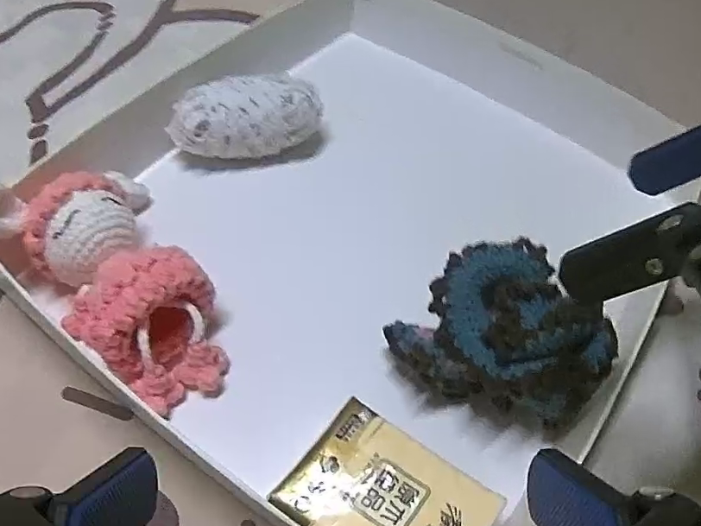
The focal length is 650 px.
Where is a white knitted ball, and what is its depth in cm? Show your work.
Location: (240, 115)
Opposite edges: (171, 119), (322, 114)
Size in the image = √((322 − 171)² + (119 − 114)²) = 151 px
Real size ≈ 8.3 cm
Depth = focal length × real size / size in the image = 650 × 8.3 / 151 = 35.7 cm
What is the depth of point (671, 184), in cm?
21.4
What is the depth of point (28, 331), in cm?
28.5
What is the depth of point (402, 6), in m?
0.41
